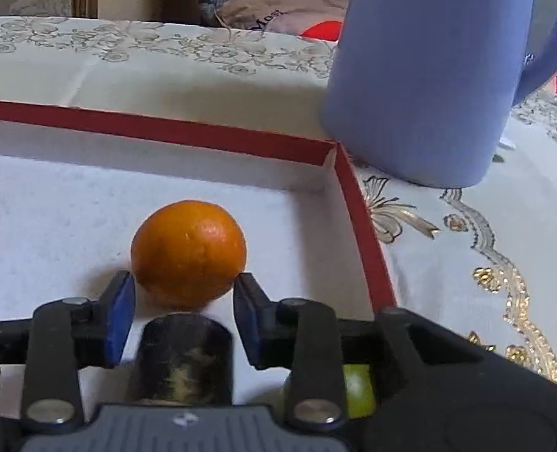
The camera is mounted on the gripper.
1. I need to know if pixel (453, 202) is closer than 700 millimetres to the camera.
yes
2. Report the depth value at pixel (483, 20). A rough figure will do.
In this image, the depth of pixel (483, 20) is roughly 253 millimetres.
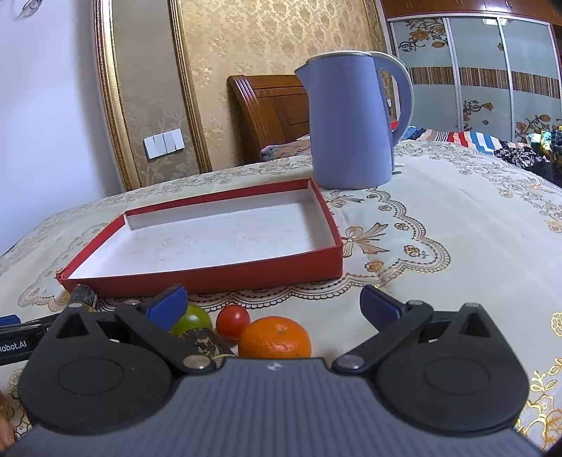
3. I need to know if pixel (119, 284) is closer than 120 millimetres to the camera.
no
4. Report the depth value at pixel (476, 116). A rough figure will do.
In this image, the depth of pixel (476, 116) is roughly 2342 millimetres.
